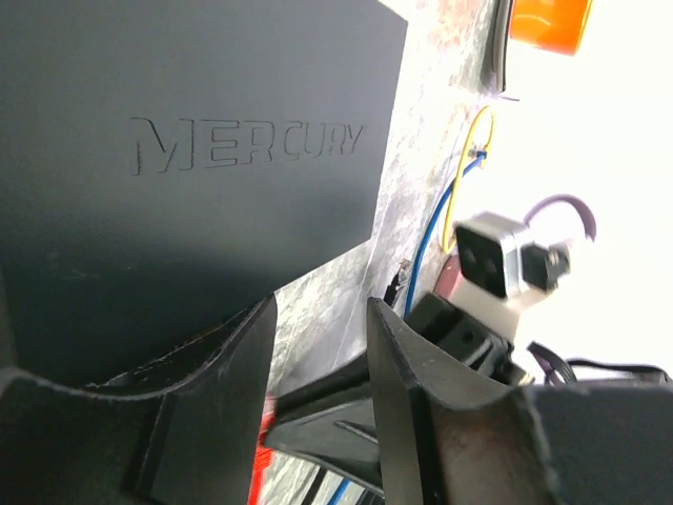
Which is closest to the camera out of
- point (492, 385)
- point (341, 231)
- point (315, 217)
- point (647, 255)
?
point (492, 385)

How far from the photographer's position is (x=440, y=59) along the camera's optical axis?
0.306 metres

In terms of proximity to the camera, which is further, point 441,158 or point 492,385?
point 441,158

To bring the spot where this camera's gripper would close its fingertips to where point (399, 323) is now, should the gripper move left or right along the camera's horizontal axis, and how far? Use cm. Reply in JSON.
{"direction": "right", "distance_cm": 2.4}

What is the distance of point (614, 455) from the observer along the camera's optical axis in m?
0.030

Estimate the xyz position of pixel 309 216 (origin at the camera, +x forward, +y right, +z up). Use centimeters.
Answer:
(15.1, -0.9, 1.4)

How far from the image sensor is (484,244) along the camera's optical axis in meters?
0.223

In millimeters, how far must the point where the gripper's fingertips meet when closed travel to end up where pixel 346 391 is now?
76

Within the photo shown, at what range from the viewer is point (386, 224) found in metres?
0.303

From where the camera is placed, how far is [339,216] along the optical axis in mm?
174

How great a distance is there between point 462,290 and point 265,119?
0.175m

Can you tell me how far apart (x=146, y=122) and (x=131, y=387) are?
50mm

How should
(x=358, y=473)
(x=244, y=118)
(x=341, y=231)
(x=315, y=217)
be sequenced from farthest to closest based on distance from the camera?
1. (x=358, y=473)
2. (x=341, y=231)
3. (x=315, y=217)
4. (x=244, y=118)

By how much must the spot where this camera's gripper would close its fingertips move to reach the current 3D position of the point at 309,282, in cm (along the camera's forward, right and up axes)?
(6.9, -0.7, 0.3)

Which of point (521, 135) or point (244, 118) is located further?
point (521, 135)

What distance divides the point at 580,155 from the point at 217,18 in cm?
64.5

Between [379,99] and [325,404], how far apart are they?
0.143m

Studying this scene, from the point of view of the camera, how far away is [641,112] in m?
0.553

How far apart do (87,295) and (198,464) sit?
0.040 meters

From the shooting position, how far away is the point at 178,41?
0.266 ft

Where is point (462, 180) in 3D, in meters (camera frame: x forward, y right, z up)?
(0.508, 0.157, 0.092)

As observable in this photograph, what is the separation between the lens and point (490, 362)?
0.674ft

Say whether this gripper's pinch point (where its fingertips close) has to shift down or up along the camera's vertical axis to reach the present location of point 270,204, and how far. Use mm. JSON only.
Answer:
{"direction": "up", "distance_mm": 33}

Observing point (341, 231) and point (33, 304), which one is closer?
point (33, 304)

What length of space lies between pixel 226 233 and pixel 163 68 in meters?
0.045

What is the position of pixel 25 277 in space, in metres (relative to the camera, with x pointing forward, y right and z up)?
(0.070, -0.053, -0.004)

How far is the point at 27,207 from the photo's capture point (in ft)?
0.219
